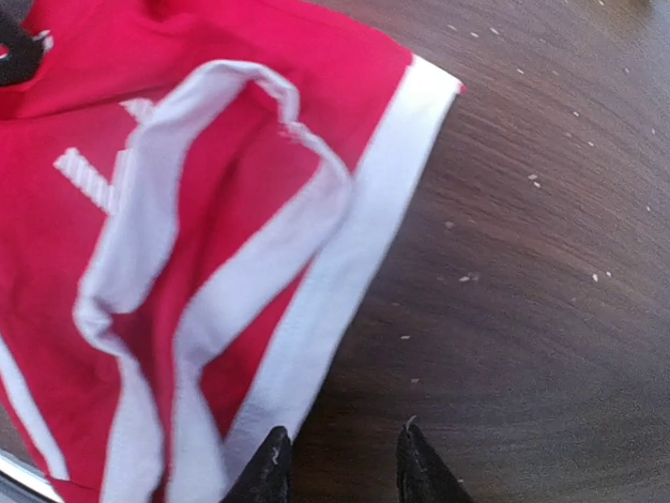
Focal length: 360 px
For pixel [234, 178] and pixel [474, 154], whose distance to the camera is larger? Pixel [474, 154]
For pixel [244, 368] and pixel [417, 119], whose distance to the camera is larger? Pixel [417, 119]
For pixel [611, 391] and pixel [252, 200], whose distance to the camera is larger? Pixel [611, 391]
How much distance separates the camera from pixel [363, 249]? 4.7 inches
Measure the straight-line distance from pixel [417, 119] to pixel [244, 368]. 4.2 inches
